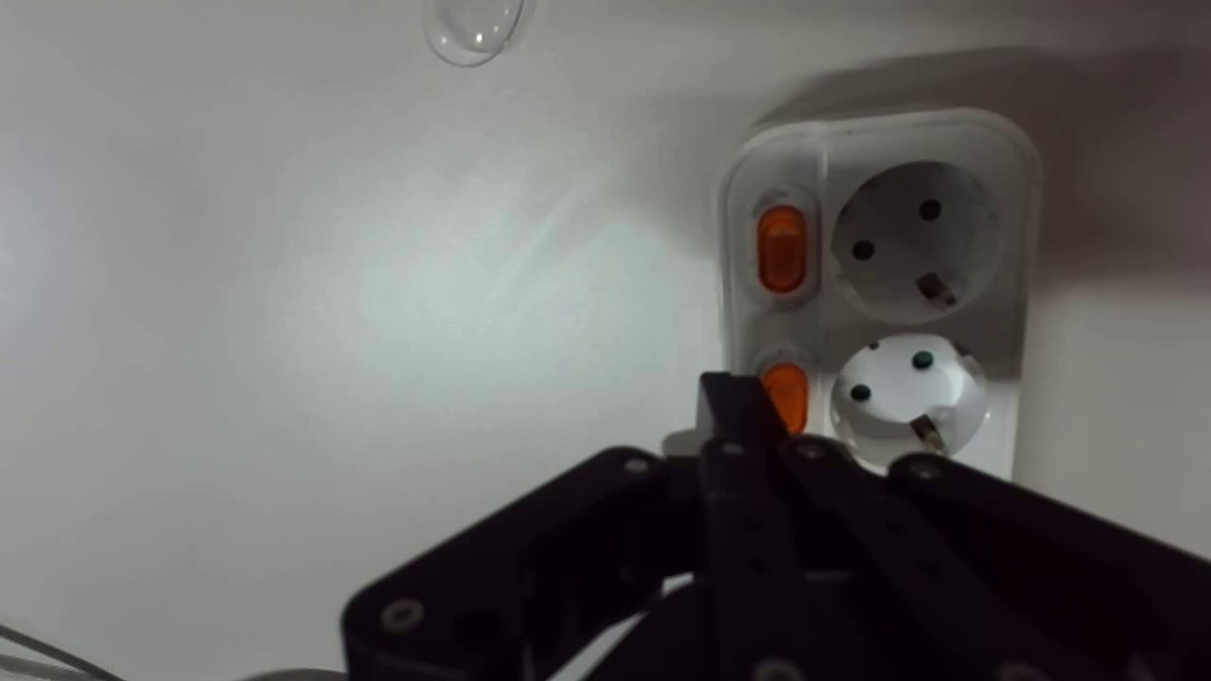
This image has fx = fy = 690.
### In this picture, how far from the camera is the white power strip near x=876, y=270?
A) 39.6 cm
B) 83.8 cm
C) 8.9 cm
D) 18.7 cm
D) 18.7 cm

